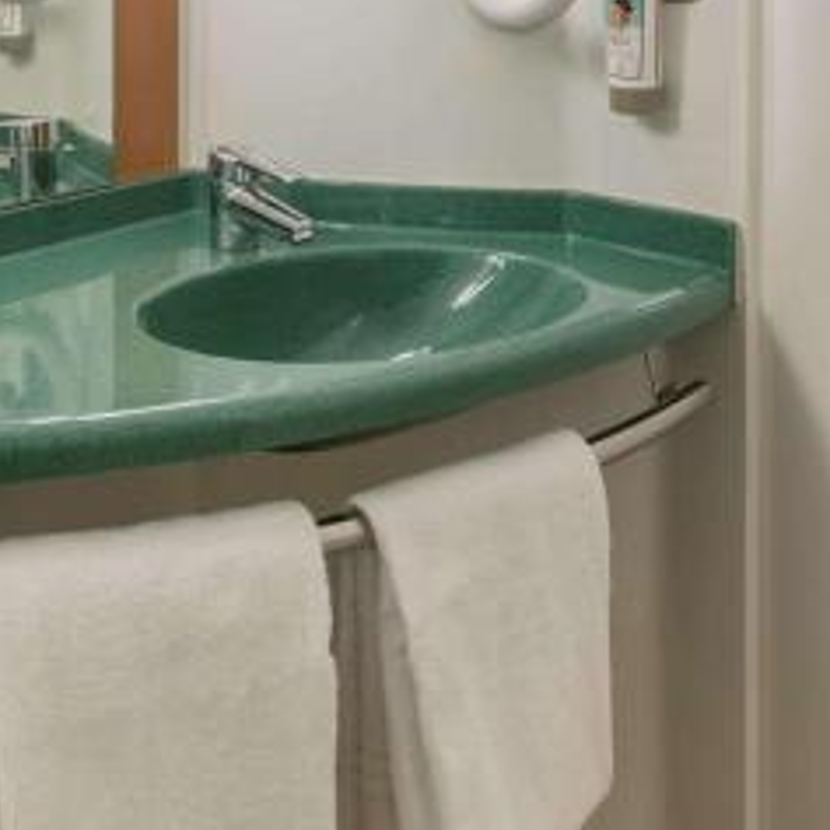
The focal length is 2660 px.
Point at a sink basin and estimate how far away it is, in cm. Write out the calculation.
Pixel: (362, 306)
Edge pixels: (141, 316), (586, 292)
Apparent size = sqrt((586 - 141)**2 + (316 - 292)**2) = 446 px
Physical size ~ 40.4 cm
Depth = focal length * physical size / apparent size = 2660 * 40.4 / 446 = 241.0 cm
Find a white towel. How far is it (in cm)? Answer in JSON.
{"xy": [492, 681], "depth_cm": 184.9}
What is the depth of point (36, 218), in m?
2.460
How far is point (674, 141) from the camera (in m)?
2.306
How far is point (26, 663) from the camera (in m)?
1.641
